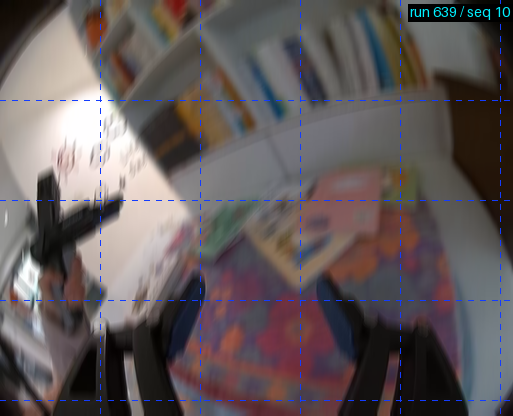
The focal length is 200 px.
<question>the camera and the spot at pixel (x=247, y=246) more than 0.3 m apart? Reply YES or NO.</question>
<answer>YES</answer>
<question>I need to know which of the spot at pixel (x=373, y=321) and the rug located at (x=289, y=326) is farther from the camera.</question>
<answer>the rug located at (x=289, y=326)</answer>
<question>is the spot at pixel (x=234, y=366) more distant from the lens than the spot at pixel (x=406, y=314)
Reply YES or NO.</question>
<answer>YES</answer>
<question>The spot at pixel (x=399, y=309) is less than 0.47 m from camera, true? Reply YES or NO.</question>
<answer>YES</answer>
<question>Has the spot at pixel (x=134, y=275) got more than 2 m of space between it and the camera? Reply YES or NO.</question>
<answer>NO</answer>
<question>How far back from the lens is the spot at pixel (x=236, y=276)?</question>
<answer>roughly 0.399 m</answer>
